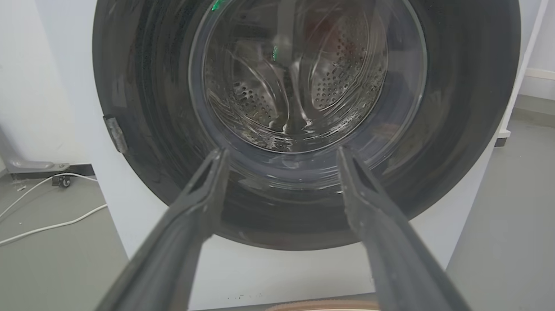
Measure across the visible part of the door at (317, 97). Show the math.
Actual span ≈ 48.7 cm
Endpoints: (99, 97), (508, 97)
Span in the image = 508 − 99 = 409 px
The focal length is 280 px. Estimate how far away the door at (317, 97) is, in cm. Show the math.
Depth = focal length × actual span ÷ span in the image = 280 × 48.7 ÷ 409 = 33.3 cm
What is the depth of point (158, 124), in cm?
33.9
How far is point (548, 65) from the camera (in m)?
1.360
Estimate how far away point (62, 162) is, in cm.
100.4
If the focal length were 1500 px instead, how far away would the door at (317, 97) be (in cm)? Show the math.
Depth = focal length × actual span ÷ span in the image = 1500 × 48.7 ÷ 409 = 178.6 cm
